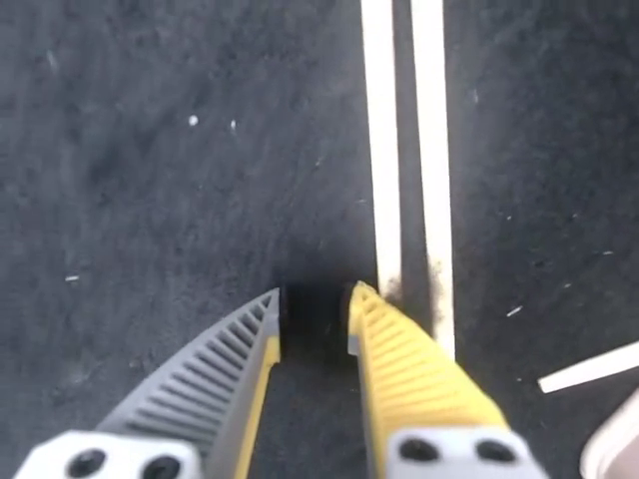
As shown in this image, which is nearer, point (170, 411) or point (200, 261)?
point (170, 411)

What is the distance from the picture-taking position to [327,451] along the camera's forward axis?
162mm

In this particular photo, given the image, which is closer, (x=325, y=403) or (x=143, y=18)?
(x=143, y=18)

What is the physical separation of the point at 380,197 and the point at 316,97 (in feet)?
0.106

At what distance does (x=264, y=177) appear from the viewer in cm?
12.4

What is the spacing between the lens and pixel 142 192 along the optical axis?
12.6 centimetres

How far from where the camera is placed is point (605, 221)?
129mm

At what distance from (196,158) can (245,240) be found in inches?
1.06

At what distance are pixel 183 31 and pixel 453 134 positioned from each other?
0.073 m

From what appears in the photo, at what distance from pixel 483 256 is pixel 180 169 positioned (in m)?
0.090

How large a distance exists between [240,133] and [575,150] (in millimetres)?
89

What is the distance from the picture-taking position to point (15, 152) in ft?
0.397

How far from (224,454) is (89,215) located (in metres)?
0.081

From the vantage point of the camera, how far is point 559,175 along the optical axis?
0.406ft

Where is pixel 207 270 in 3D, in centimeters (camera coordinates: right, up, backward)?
(-3.0, -1.1, -13.5)

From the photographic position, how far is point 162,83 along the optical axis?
11.5cm

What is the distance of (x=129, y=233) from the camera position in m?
0.130

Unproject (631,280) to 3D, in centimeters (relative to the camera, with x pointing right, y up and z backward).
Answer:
(9.6, -1.4, -13.6)

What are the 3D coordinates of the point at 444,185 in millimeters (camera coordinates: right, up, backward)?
(37, 13, -125)

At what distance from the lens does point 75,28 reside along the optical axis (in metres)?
0.110
